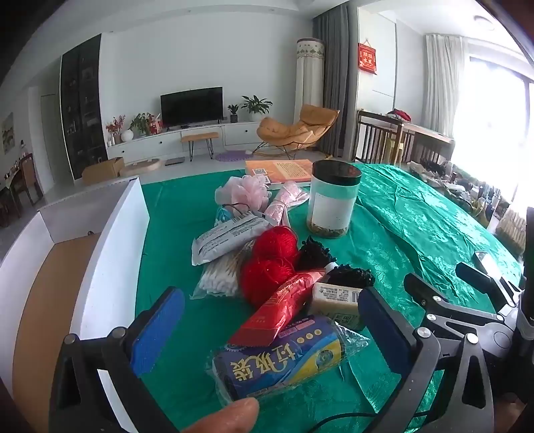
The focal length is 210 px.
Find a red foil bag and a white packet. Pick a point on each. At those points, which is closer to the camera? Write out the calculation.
Red foil bag: at (262, 328), depth ≈ 15.0 cm
White packet: at (227, 236), depth ≈ 27.1 cm
Compare the depths: 15.0 < 27.1
Closer to the camera: red foil bag
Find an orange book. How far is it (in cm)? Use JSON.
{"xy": [297, 170], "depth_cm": 53.1}
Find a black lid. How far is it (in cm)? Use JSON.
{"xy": [332, 172], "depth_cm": 28.9}
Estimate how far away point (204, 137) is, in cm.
220.9
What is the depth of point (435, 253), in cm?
30.2
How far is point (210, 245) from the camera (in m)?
0.264
